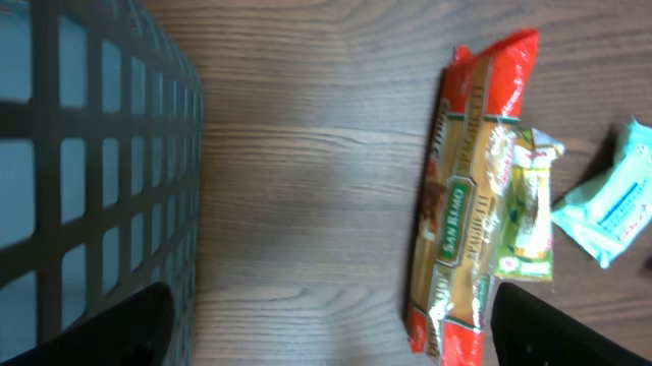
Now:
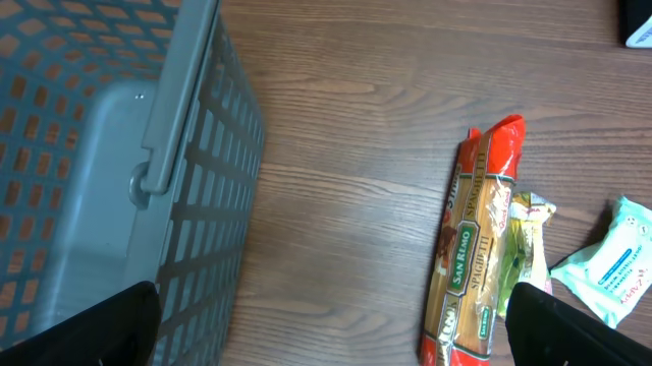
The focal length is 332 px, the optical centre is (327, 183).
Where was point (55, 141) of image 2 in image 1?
out of view
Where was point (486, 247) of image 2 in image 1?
[485, 209]
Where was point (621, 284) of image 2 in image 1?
[622, 221]
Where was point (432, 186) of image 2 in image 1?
[411, 129]
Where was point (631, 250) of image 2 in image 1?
[636, 184]
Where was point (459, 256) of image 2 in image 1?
[451, 220]
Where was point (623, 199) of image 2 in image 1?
[634, 124]
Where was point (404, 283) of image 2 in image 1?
[385, 249]
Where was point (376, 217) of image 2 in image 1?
[345, 176]
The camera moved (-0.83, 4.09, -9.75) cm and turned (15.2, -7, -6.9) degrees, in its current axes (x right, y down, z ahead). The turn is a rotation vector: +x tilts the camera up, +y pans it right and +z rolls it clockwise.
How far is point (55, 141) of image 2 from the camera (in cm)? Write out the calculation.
Match in image 1: out of view, so can't triangulate
Depth: about 38.3 cm
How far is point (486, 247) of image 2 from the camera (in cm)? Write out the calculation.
Match in image 1: (485, 209)
Lens distortion: small
Without the rotation = (485, 209) rotated by (-15.2, 7, 6.9) degrees = (541, 332)
Parallax in y = 332 - 247 = 85 px
Pixels from centre = 332 - 183 = 149 px
Depth = (focal length * move down - pixels from centre * move ahead) / parallax = (332 * 4.09 - 149 * (-9.75)) / 85 = (1357.88 - (-1452.75)) / 85 = 2810.63 / 85 = 33.1 cm
